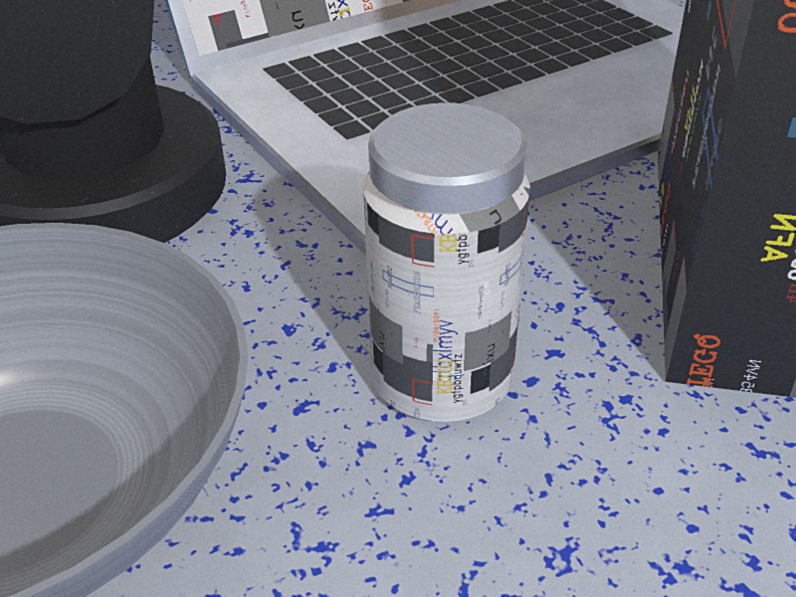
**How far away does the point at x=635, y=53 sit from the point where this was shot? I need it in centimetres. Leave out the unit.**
63.4

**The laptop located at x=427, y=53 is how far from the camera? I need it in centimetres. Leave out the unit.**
63.6

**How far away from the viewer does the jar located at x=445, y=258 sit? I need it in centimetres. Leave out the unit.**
33.1

